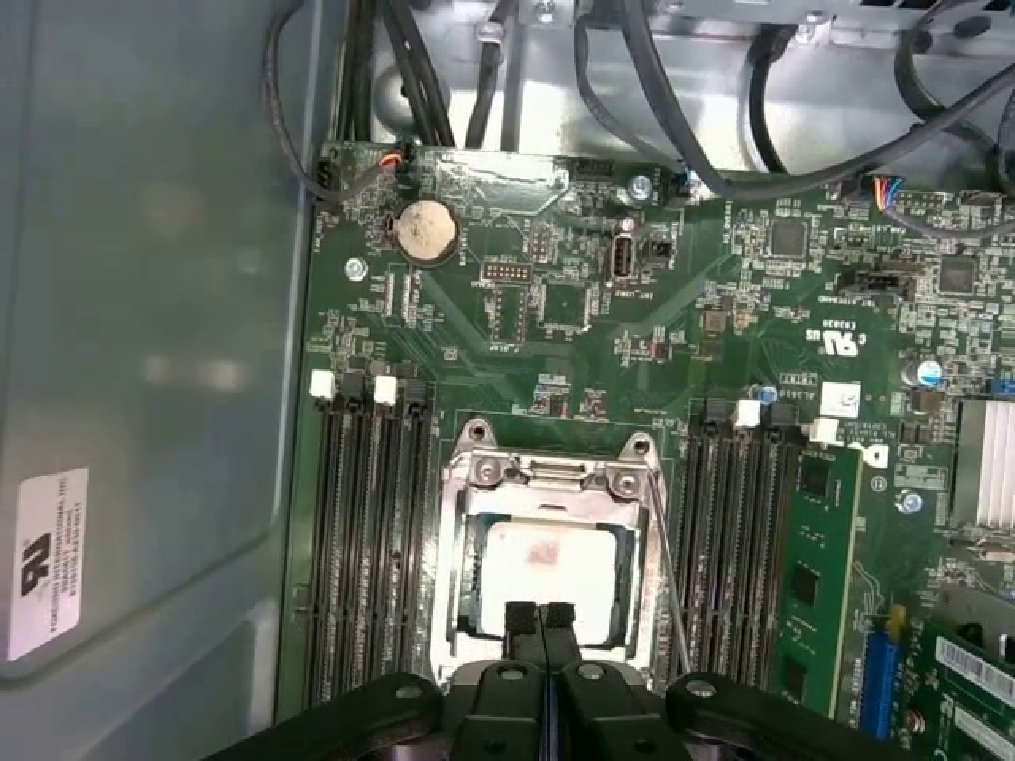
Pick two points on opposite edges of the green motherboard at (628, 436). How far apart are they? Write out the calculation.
Actual span ≈ 22.6 cm
Edge pixels: (297, 432), (959, 441)
Span in the image = √((959 - 297)² + (441 - 432)²) = 662 px
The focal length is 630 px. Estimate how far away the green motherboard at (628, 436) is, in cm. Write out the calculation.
Depth = focal length × actual span / span in the image = 630 × 22.6 / 662 = 21.5 cm
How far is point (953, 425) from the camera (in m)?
0.211
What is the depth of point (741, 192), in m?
0.200
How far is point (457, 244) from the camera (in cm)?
21.5
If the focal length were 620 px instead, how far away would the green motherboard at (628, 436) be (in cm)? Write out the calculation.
Depth = focal length × actual span / span in the image = 620 × 22.6 / 662 = 21.2 cm
